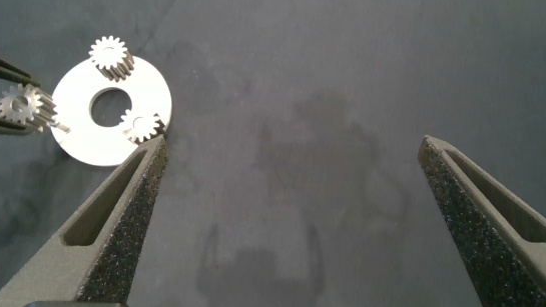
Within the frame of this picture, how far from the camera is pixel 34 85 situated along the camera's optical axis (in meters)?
0.29

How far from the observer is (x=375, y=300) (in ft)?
1.11

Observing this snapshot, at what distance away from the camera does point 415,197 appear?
369 mm

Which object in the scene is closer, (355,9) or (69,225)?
(69,225)

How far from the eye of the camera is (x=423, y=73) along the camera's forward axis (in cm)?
41.1

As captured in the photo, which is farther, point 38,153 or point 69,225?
point 38,153

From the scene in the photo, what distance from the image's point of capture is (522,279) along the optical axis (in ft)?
0.24

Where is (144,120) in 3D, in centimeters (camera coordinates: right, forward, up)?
(-14.5, 36.3, 3.7)

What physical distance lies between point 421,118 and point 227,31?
260 mm

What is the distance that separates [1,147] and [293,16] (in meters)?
0.38

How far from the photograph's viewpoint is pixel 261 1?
42.4 cm

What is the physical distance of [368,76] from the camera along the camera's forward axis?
40.5 centimetres

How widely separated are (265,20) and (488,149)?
31.2 centimetres

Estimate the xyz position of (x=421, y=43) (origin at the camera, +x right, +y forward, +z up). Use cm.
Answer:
(18.8, 42.2, 14.0)

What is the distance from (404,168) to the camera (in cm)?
37.7

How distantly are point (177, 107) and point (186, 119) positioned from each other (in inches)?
0.74

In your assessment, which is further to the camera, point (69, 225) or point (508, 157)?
point (508, 157)

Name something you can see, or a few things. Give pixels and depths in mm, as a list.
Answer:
- disc (88, 140): 359 mm
- mat (340, 81): 401 mm
